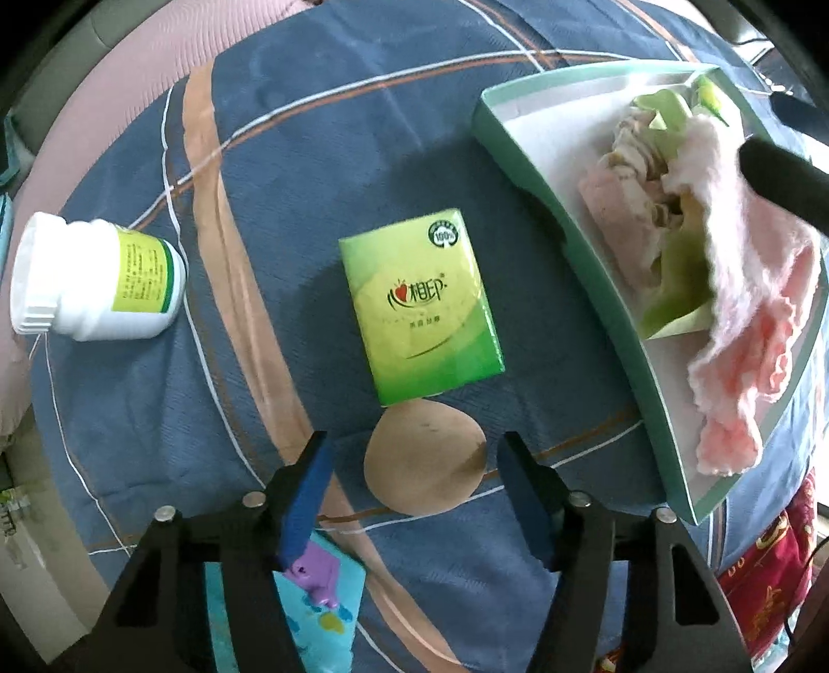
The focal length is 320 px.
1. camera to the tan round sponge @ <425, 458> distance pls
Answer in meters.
~0.117 meters
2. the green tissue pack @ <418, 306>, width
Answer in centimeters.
~4.6 centimeters
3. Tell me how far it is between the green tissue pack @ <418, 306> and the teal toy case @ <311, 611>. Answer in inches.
~4.9 inches
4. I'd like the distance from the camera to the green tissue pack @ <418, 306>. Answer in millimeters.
~108 millimeters
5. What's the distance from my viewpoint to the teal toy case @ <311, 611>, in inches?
~3.5 inches
